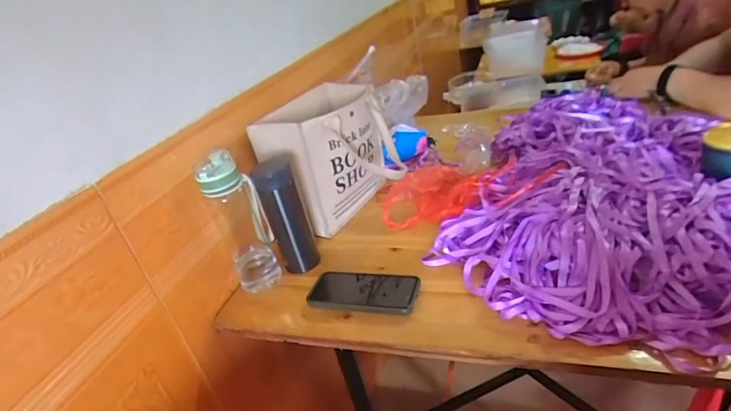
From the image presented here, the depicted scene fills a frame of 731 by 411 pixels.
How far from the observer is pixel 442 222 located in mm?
722

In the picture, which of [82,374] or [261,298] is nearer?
[82,374]

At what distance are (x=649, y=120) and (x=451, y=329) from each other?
655 mm

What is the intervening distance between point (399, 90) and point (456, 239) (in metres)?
0.36

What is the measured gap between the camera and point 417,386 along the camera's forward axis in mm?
1416

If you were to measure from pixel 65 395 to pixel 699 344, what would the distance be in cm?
69.8

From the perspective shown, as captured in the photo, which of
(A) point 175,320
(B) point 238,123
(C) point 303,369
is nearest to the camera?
(A) point 175,320

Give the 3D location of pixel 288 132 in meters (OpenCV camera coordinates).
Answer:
(-0.130, -0.124, 0.746)

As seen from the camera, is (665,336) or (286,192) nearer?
(665,336)

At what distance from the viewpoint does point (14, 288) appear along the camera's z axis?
17.27 inches

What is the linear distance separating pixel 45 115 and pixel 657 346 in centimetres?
200.4

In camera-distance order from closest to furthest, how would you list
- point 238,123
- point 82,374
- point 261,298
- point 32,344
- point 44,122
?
point 32,344, point 82,374, point 261,298, point 238,123, point 44,122

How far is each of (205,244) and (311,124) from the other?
0.26 meters

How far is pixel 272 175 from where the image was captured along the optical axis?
668mm

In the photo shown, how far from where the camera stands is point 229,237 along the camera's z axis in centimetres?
72.3

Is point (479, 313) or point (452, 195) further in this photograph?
point (452, 195)

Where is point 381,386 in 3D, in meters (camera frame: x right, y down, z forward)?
(0.051, 0.595, 1.443)

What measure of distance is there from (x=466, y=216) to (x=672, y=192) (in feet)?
0.92

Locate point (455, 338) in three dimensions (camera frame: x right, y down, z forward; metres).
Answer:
(0.115, 0.170, 0.559)

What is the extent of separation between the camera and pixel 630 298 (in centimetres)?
51.8

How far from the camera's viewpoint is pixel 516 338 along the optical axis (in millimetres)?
549

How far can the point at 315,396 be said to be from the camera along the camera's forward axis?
3.757 ft

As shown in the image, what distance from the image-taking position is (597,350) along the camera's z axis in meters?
0.51
